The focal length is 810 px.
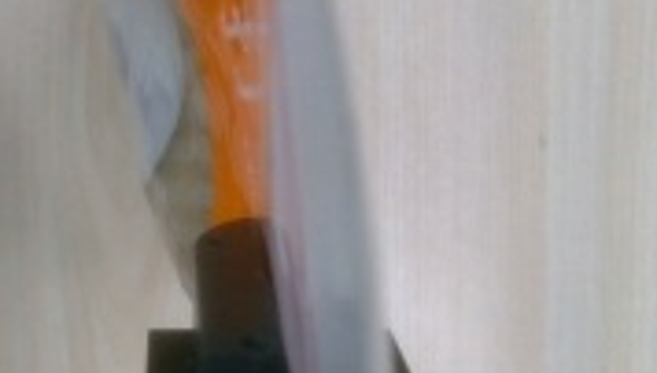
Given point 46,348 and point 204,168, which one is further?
point 46,348

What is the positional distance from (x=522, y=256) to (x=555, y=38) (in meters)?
0.068

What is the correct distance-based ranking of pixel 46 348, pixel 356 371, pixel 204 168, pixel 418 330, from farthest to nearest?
pixel 418 330 > pixel 46 348 > pixel 204 168 > pixel 356 371

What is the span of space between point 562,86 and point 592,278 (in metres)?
0.060

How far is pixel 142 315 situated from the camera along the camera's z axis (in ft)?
0.780

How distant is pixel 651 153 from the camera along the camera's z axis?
10.60 inches

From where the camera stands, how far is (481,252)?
25.8 centimetres

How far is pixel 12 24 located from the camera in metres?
0.237

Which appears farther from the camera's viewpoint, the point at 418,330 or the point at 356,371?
the point at 418,330

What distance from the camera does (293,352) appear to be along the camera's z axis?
82 mm

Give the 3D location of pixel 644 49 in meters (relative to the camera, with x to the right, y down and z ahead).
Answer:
(0.095, -0.042, 0.271)

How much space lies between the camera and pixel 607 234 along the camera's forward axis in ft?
0.870

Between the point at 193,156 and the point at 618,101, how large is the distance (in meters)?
0.170

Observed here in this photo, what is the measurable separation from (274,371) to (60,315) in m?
0.171

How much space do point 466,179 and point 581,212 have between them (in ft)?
0.121

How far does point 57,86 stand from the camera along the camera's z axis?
238mm

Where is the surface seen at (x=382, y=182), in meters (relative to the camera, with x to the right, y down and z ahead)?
(0.015, -0.001, 0.253)

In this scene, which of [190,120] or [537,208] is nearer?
[190,120]

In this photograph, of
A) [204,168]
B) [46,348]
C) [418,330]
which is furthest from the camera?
[418,330]

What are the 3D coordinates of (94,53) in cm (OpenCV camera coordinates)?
(-7.2, -4.1, 24.1)

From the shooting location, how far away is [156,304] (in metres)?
0.239

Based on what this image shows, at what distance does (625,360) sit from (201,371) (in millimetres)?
210

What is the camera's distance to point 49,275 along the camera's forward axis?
0.768ft
